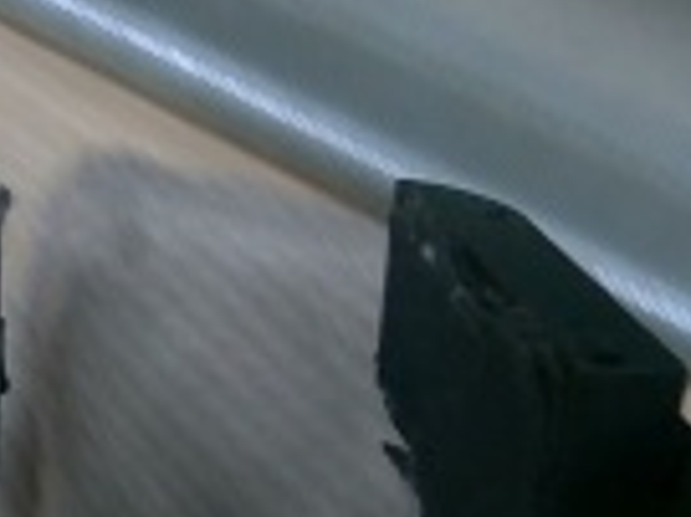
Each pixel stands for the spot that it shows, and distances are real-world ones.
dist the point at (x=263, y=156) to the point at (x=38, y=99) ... 3 cm
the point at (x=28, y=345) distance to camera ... 14 cm
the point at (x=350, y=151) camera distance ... 16 cm
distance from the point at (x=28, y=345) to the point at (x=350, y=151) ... 5 cm
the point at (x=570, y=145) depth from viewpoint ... 16 cm
